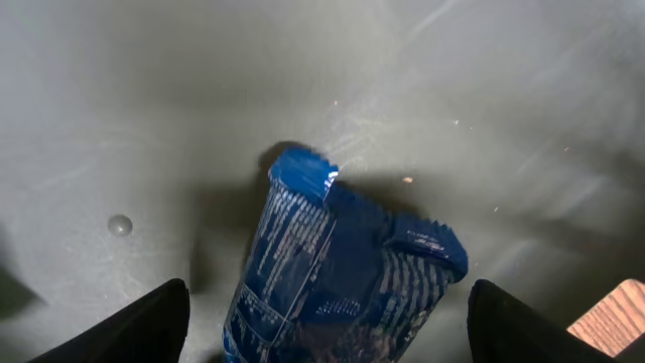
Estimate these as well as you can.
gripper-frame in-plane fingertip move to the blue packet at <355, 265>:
0.3 inches right and 0.6 inches up
